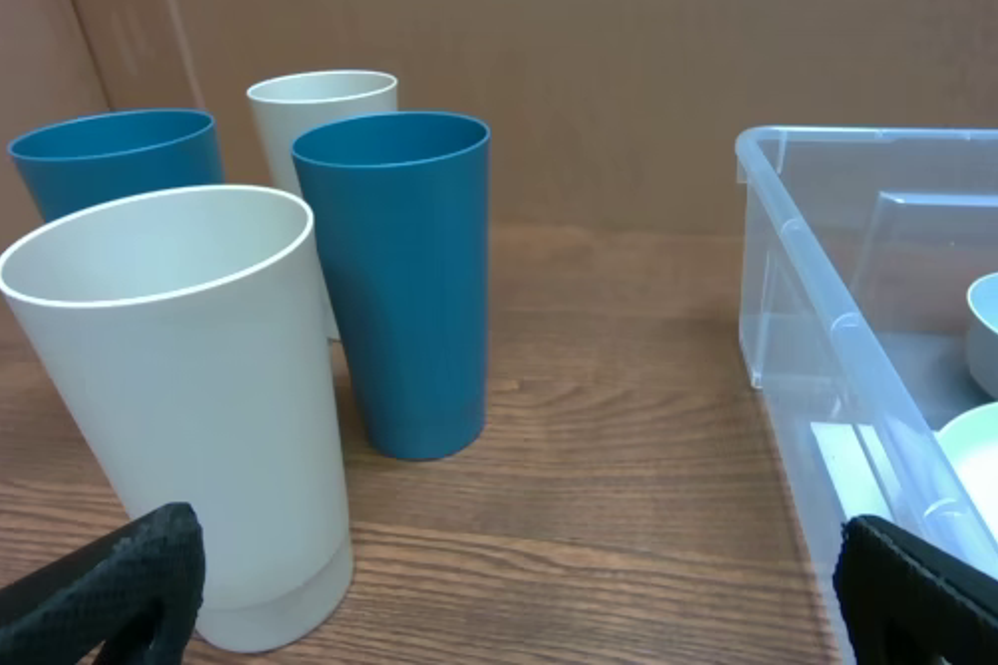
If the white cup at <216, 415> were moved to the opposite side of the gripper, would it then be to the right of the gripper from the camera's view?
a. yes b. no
a.
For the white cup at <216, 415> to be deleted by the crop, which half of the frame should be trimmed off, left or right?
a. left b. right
a.
